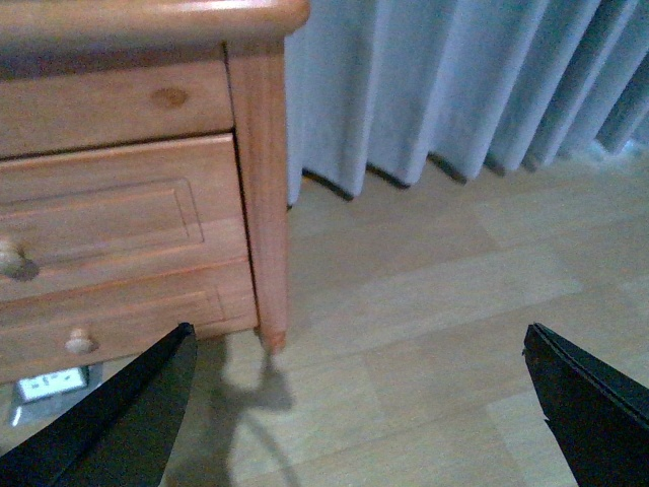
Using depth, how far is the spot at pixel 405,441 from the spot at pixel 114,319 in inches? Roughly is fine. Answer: ~16 inches
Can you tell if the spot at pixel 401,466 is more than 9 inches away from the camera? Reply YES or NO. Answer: YES
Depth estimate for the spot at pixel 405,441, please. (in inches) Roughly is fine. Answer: ~22 inches
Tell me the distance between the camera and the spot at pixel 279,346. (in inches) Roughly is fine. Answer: ~24 inches
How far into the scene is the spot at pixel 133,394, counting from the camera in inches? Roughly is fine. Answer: ~3 inches
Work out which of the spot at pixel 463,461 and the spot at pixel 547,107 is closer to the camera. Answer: the spot at pixel 463,461
